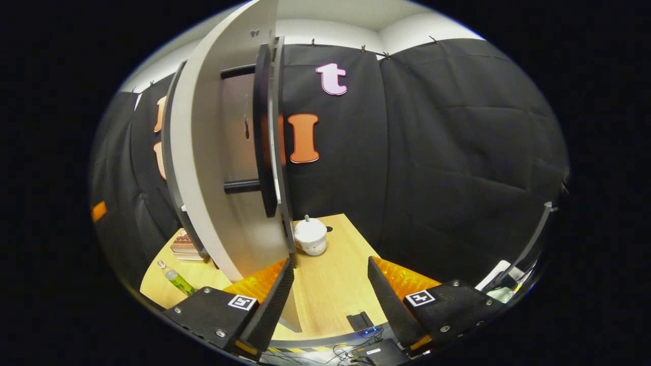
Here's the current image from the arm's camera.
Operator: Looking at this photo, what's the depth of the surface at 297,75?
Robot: 51.3 cm.
